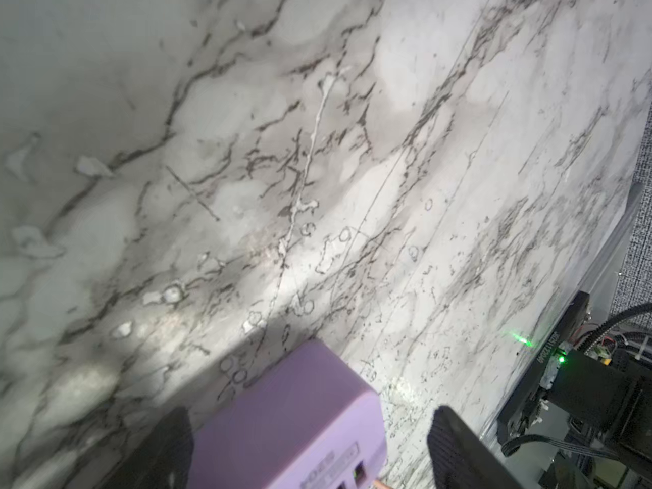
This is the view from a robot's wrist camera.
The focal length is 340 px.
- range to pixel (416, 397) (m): 0.22
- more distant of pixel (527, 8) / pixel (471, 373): pixel (471, 373)
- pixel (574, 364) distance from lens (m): 0.37
